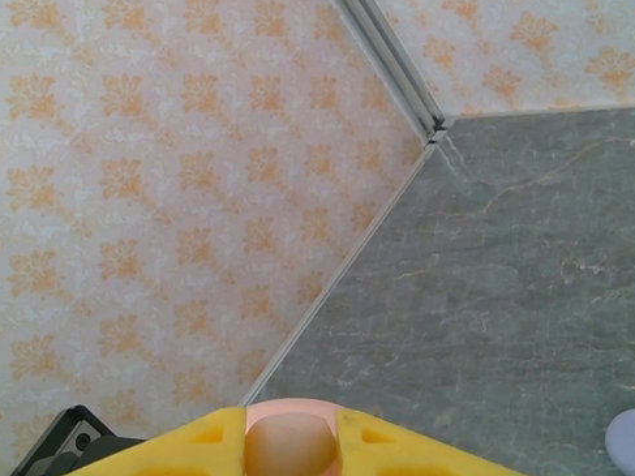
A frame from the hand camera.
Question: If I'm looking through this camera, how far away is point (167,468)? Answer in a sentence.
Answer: Along the camera's viewing axis, point (167,468) is 6.9 cm out.

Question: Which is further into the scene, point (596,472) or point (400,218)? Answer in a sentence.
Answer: Of point (596,472) and point (400,218), the one farther from the camera is point (400,218).

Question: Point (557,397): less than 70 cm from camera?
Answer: Yep

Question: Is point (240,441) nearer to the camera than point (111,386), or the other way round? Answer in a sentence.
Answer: The nearer to the camera, of point (111,386) and point (240,441), is point (240,441).

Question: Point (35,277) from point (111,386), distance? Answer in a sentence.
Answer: The actual distance between point (35,277) and point (111,386) is close to 16.4 cm.

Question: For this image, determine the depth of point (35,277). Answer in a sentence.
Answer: The camera sees point (35,277) at a depth of 54.6 cm.

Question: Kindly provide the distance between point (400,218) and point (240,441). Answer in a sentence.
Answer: The 3D distance between point (400,218) and point (240,441) comes to 63.3 cm.

